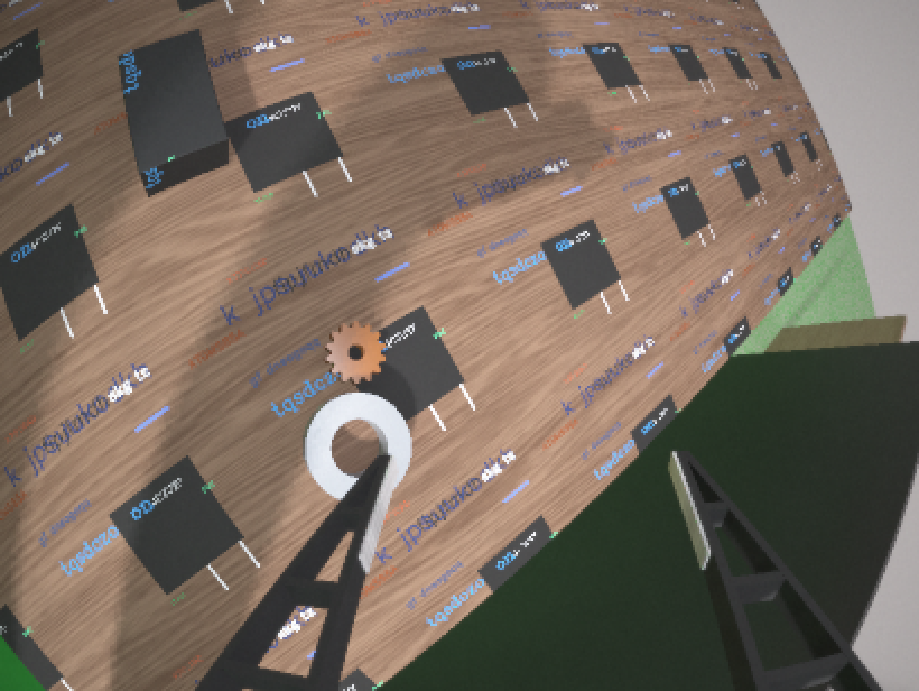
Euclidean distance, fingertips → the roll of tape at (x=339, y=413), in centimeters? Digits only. 13.6
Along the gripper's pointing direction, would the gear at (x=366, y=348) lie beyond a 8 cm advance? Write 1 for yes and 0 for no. 1
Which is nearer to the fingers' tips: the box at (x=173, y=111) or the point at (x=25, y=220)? box at (x=173, y=111)
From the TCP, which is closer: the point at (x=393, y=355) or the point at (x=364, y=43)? point at (x=393, y=355)
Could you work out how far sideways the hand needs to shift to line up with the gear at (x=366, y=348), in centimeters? left: 9.2
